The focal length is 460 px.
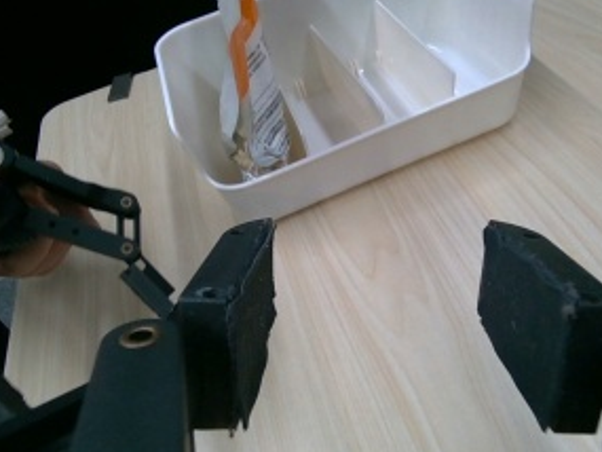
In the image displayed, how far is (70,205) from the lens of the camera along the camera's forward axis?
0.228 m

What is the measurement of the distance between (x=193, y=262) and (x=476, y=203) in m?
0.194

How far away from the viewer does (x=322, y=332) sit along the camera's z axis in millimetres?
264

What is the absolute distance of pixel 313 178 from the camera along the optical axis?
29.4cm

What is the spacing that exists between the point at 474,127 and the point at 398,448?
0.209 m

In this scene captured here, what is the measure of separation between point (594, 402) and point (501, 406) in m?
0.162

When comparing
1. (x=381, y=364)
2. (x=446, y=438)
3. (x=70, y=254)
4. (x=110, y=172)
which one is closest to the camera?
(x=446, y=438)

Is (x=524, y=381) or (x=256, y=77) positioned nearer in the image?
(x=524, y=381)

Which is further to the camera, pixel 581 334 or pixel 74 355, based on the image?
pixel 74 355

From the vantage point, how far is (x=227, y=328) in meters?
0.073

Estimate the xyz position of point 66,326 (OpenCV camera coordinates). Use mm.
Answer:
(-155, 66, 316)

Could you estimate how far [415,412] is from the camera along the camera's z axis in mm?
225

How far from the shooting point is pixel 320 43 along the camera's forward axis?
1.171 ft

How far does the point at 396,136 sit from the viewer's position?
11.34 inches

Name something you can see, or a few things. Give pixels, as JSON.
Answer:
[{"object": "tray", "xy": [478, 83]}]

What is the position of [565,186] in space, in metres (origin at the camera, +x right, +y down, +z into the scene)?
(0.169, -0.025, 0.281)

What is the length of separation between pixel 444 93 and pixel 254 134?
0.129 m

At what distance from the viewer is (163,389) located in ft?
0.195
